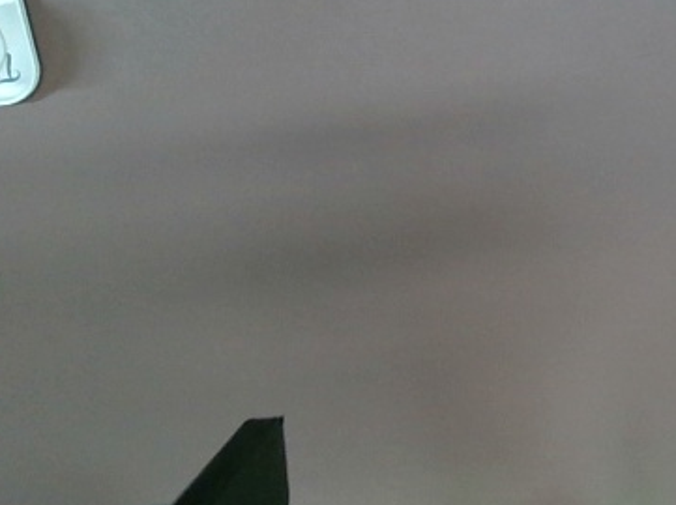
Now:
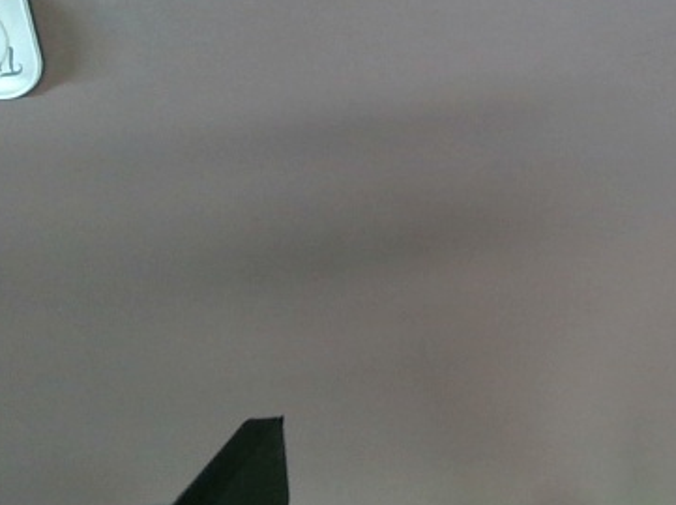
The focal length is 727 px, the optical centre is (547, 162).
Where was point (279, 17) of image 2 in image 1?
[276, 22]
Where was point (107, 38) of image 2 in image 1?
[105, 44]
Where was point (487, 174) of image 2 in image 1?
[485, 178]
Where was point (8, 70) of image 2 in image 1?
[6, 76]
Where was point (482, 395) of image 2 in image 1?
[480, 398]
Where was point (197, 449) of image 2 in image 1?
[196, 454]
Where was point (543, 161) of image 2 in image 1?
[540, 164]
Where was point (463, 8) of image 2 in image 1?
[459, 12]
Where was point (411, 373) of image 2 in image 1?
[409, 376]
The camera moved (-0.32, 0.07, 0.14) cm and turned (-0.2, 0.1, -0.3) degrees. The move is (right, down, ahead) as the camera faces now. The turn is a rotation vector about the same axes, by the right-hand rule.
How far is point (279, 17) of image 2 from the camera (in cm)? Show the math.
In image 1: (276, 22)
Lens distortion: small
Corrected for the turn = (276, 22) rotated by (0.2, -0.1, 0.3) degrees = (275, 18)
Shift in x = 275 - 279 = -4 px, too small to triangulate
Estimated depth ~ 61.2 cm
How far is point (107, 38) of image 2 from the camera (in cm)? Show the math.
In image 1: (105, 44)
Lens distortion: small
Corrected for the turn = (105, 44) rotated by (0.2, -0.1, 0.3) degrees = (104, 39)
Shift in x = 104 - 107 = -3 px, too small to triangulate
Estimated depth ~ 61.4 cm
